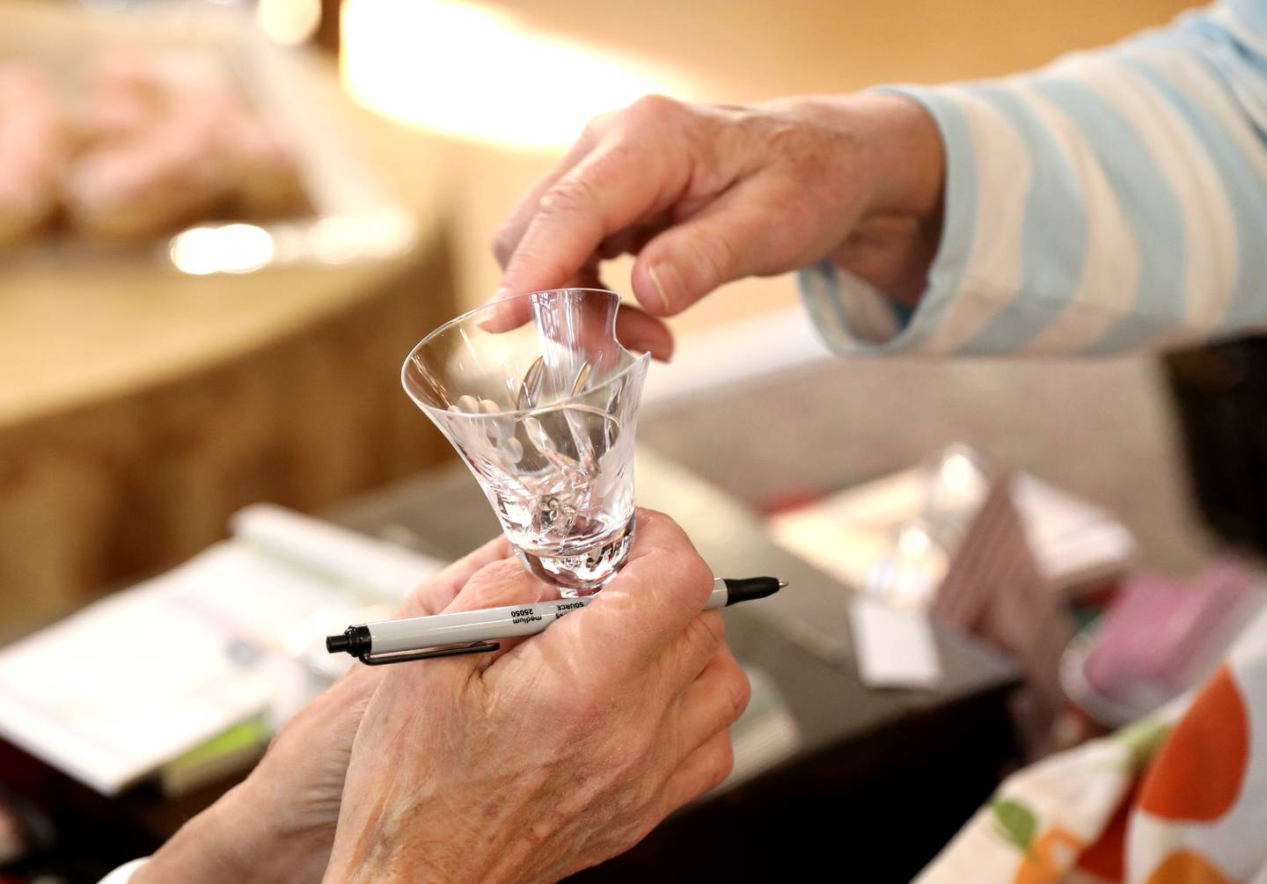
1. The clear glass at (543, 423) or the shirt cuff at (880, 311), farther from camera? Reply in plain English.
The shirt cuff, I'd say.
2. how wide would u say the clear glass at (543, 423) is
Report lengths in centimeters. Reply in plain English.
5.8 cm, roughly.
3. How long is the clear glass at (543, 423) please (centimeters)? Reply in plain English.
9.1 cm.
